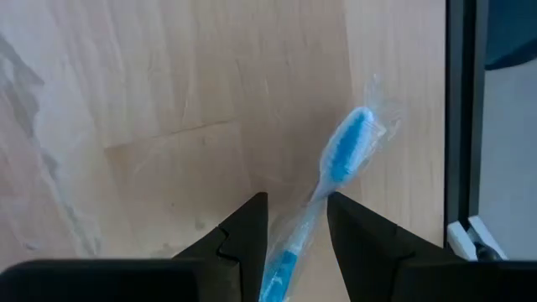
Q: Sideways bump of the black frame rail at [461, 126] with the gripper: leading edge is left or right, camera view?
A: right
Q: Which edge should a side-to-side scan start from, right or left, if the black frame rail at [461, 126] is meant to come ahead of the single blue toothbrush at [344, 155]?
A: right
